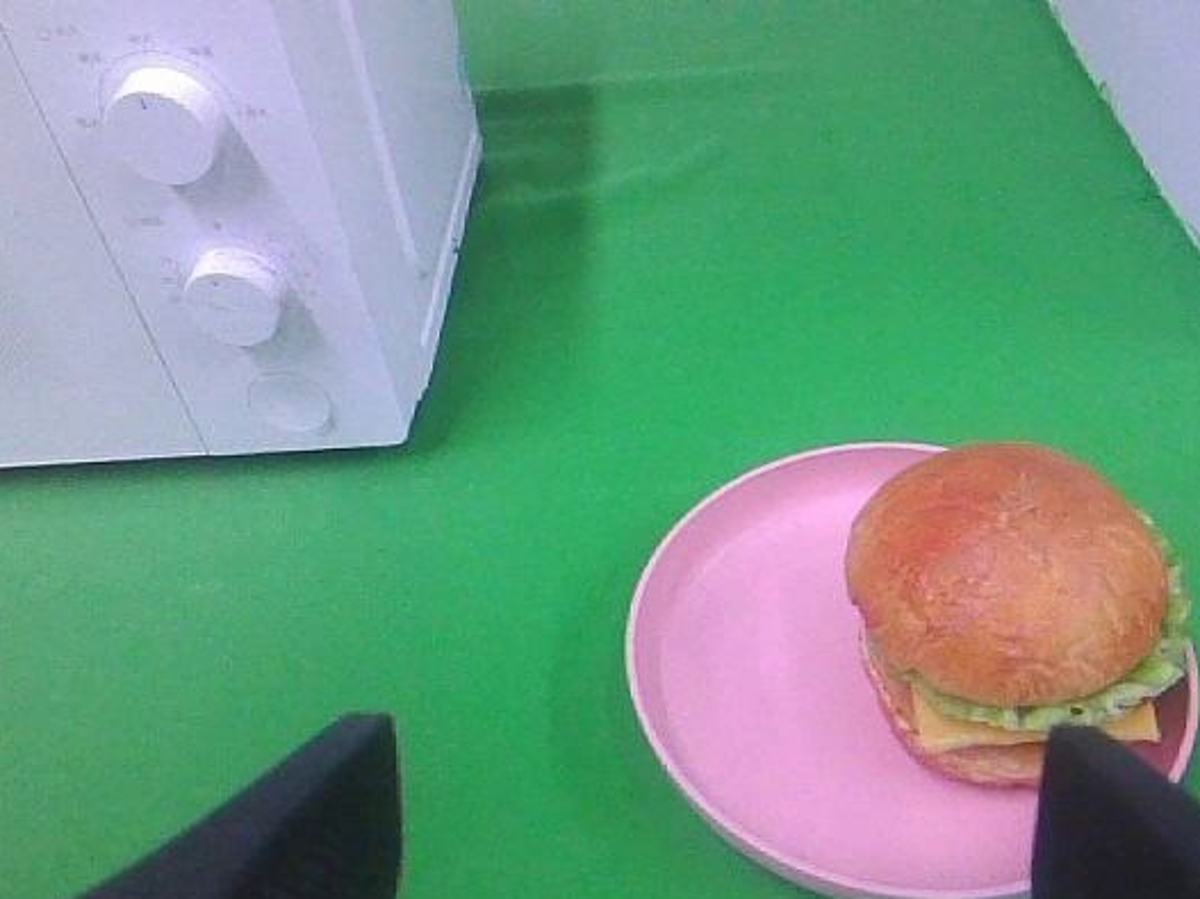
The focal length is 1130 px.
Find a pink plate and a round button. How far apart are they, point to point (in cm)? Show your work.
Pink plate: pixel (752, 693), depth: about 43.4 cm
Round button: pixel (165, 124), depth: about 40.0 cm
Difference in the image plane: about 29.0 cm
Depth difference = 43.4 - 40.0 = 3.4 cm
Distance = sqrt(difference in the image plane^2 + depth difference^2) = sqrt(29.0^2 + 3.4^2) = 29.2 cm
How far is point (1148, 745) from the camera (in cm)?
38.4
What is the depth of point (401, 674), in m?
0.45
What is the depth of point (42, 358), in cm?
48.8
